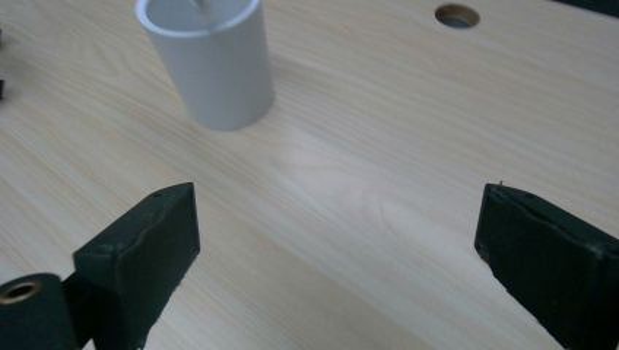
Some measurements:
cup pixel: [208, 61]
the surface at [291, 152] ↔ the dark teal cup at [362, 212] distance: Not found
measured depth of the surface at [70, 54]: 0.34 m
